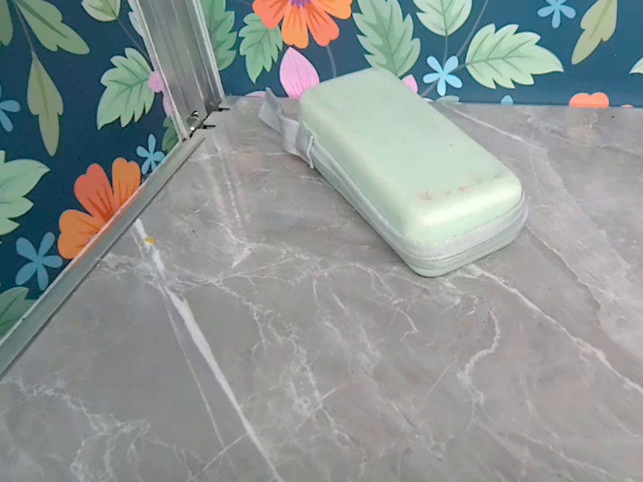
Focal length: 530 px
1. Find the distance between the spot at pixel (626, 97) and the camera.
Around 398 millimeters
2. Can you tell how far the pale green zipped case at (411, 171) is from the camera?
Around 266 millimeters
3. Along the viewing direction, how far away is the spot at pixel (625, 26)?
Around 371 millimeters
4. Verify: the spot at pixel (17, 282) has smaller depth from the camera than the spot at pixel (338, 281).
No
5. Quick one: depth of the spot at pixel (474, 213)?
Around 246 millimeters
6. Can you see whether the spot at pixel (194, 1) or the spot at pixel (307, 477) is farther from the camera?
The spot at pixel (194, 1)
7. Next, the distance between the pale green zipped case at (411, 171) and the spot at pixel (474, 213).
Around 39 millimeters
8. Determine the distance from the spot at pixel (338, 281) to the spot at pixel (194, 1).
Around 306 millimeters
